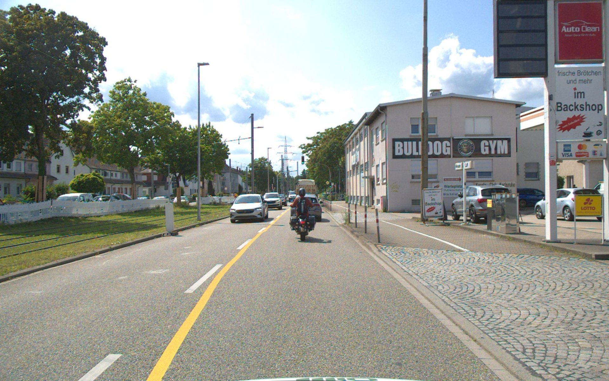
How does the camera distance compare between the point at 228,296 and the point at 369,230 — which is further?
the point at 369,230

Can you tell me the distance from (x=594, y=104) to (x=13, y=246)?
56.5 feet

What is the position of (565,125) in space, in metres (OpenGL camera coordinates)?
(6.69, 1.55, -13.39)

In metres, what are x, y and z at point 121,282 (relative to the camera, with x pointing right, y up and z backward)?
(-3.14, -1.52, -8.56)

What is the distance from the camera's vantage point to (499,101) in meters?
37.4

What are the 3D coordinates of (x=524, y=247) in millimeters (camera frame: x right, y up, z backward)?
(5295, -1409, -12591)

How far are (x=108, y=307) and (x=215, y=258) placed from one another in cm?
468

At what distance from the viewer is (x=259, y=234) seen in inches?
714

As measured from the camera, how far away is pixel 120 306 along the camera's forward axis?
22.1 feet

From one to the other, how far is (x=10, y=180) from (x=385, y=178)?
4332 centimetres

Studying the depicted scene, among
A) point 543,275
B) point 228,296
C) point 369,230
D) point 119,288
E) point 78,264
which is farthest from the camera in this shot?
point 369,230

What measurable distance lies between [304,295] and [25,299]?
4048 millimetres

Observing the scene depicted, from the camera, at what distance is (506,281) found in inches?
332

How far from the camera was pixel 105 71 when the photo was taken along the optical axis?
105 ft

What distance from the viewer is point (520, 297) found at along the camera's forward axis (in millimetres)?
7252

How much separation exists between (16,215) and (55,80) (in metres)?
7.12

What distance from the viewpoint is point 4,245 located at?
642 inches

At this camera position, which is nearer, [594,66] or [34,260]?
[34,260]

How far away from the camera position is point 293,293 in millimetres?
7635

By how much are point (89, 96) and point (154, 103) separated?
14.0 meters

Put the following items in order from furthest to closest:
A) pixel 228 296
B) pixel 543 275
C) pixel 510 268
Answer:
pixel 510 268
pixel 543 275
pixel 228 296

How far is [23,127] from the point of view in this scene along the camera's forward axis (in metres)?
27.0

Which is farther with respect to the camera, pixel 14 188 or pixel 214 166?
pixel 214 166
